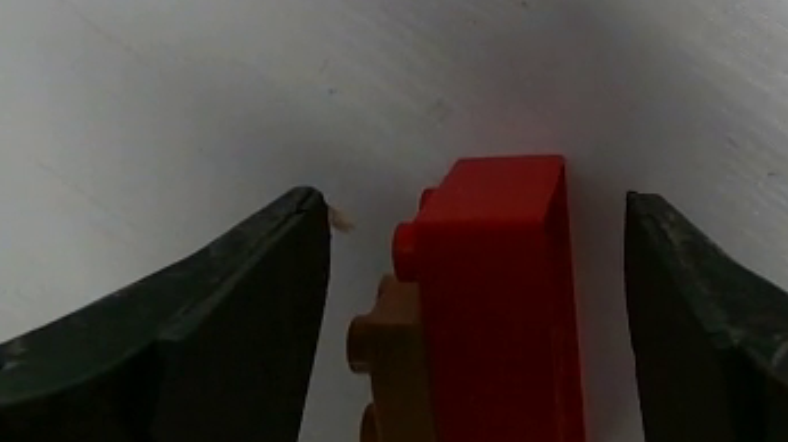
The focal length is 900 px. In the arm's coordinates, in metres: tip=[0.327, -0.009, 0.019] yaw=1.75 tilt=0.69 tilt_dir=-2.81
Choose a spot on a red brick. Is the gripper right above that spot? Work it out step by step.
Red brick: at (511, 377)
Going straight down, the gripper lands at: (472, 211)
Error right in the picture ≈ 0.010 m
Error up in the picture ≈ -0.019 m
Picture right, in the arm's axes = (cos(yaw), sin(yaw)) = (cos(1.75), sin(1.75)) = (-0.178, 0.984)
Picture up, in the arm's axes = (-sin(yaw), cos(yaw)) = (-0.984, -0.178)
Move = error right · picture right + error up · picture up = 0.010 · (-0.178, 0.984) + (-0.019) · (-0.984, -0.178) = (0.017, 0.013) m
Goal = tip + move = (0.327, -0.009) + (0.017, 0.013) = (0.344, 0.004) m
Distance to move = √(0.017² + 0.013²) = 0.021 m
Lined up (within 0.02 m)? 0.021 ≥ 0.02, so no
